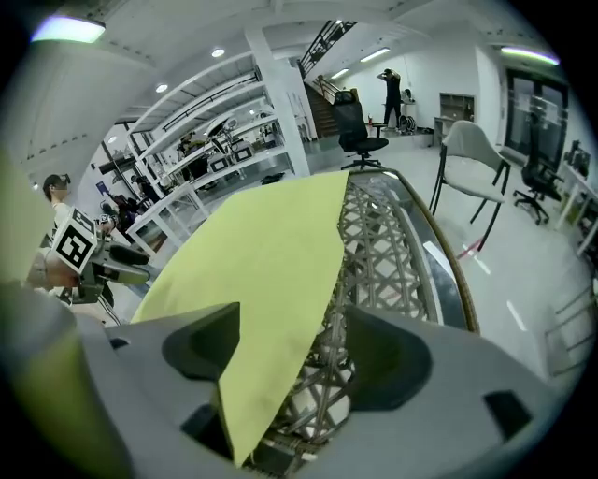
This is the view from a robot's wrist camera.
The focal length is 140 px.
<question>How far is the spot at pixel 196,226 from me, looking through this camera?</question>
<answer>2.13 meters</answer>
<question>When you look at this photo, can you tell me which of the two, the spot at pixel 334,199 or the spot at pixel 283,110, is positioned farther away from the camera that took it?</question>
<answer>the spot at pixel 283,110</answer>
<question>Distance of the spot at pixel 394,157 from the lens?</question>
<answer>1.97 meters</answer>
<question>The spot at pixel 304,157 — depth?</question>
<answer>2.04 meters</answer>
